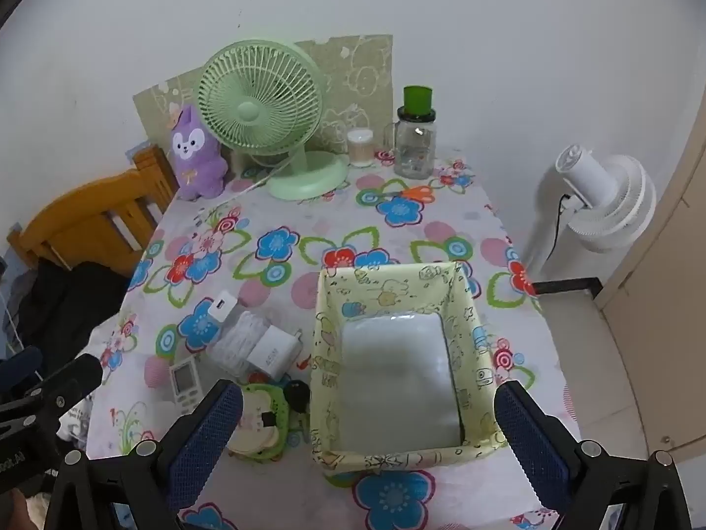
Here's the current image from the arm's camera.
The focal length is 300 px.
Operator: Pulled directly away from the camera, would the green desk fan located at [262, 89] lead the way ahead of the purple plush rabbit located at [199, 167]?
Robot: no
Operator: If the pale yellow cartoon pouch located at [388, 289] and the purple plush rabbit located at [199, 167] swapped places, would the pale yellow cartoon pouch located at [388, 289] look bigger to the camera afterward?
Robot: no
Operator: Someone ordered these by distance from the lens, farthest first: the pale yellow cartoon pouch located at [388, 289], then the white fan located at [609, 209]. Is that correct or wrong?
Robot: wrong
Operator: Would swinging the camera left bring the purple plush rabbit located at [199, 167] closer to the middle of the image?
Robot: yes
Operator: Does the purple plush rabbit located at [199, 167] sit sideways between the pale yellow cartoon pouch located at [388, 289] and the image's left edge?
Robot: yes
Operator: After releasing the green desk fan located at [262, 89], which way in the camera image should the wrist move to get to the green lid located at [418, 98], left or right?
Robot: right
